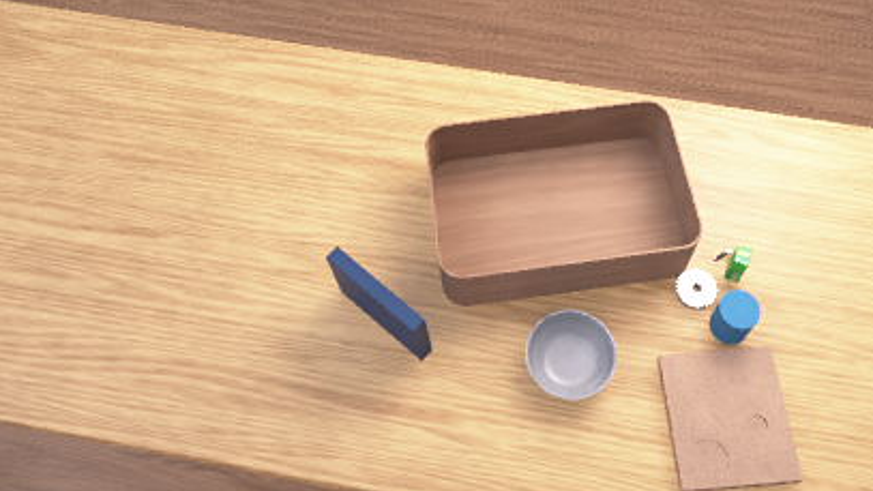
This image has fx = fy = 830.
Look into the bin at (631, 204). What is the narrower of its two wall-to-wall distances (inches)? 8.6 inches
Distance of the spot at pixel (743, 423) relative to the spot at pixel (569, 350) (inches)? 8.9 inches
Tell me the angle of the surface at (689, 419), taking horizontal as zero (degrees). 0 degrees
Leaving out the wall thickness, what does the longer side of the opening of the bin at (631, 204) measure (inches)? 13.0 inches
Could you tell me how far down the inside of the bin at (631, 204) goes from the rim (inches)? 3.7 inches
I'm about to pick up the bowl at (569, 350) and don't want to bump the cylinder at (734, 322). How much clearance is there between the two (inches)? 5.2 inches
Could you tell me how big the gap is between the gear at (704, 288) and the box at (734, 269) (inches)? 0.7 inches
